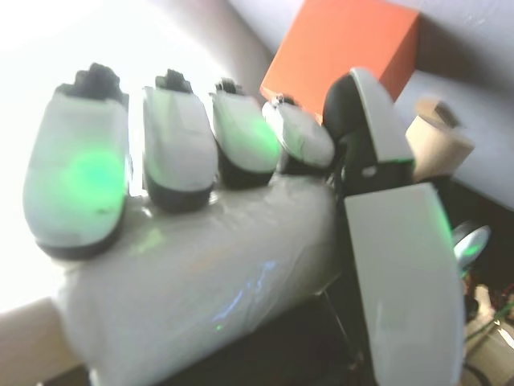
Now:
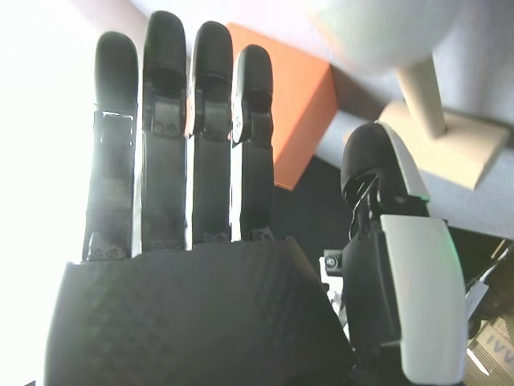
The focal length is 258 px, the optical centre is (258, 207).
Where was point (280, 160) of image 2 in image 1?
hidden
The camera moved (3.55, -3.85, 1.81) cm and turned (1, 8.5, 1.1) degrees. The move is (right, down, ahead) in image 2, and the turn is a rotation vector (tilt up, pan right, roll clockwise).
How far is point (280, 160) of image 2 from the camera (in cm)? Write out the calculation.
Match in image 1: hidden, so can't triangulate
Depth by eye ≈ 20.2 cm
